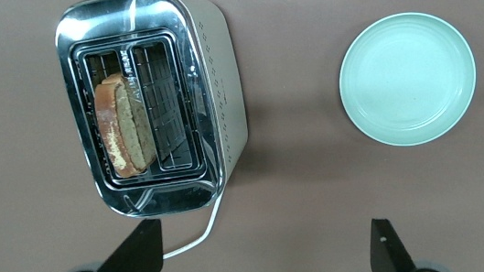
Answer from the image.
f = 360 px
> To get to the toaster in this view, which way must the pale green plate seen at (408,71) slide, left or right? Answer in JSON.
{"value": "left"}
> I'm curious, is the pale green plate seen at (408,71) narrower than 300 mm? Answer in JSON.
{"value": true}
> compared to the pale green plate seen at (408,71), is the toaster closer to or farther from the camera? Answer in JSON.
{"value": "closer"}
